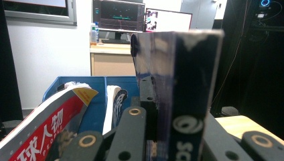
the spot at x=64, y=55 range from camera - 134.9 centimetres
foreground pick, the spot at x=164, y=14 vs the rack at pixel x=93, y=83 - the rack at pixel x=93, y=83
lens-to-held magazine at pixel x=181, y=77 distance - 4.6 centimetres
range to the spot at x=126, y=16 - 175.5 centimetres
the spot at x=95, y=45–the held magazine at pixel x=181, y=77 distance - 151.2 centimetres
